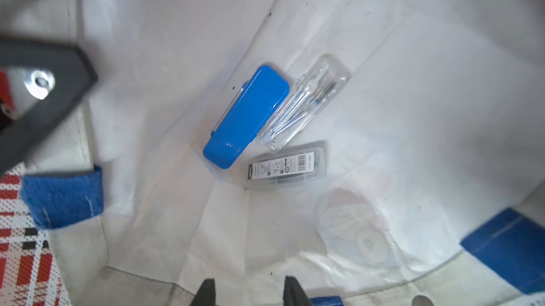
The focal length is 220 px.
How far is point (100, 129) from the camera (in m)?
0.13
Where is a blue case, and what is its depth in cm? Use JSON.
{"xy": [265, 90], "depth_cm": 26.5}
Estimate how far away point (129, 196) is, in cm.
17.7
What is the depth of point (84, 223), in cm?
15.8
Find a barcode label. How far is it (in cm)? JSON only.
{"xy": [295, 164], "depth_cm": 28.3}
